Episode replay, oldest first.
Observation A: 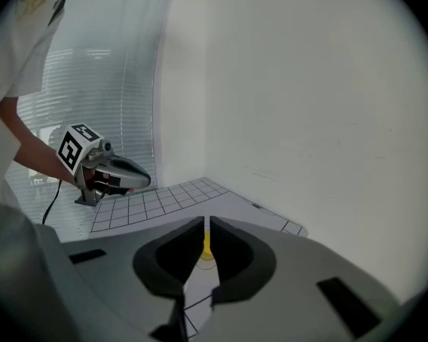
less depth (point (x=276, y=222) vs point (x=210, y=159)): Point (x=276, y=222).
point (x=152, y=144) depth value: 50 cm.
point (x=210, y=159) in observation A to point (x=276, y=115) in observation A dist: 41 cm.
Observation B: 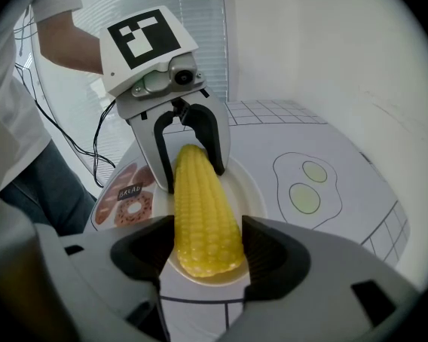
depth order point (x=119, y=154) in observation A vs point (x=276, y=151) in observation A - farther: Point (x=119, y=154) in observation A.
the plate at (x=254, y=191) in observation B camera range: 13 cm.
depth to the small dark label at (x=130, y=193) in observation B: 15 cm.
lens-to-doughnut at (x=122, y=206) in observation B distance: 13 cm.
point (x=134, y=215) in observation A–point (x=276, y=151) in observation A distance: 54 cm.
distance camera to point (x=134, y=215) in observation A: 34 cm.
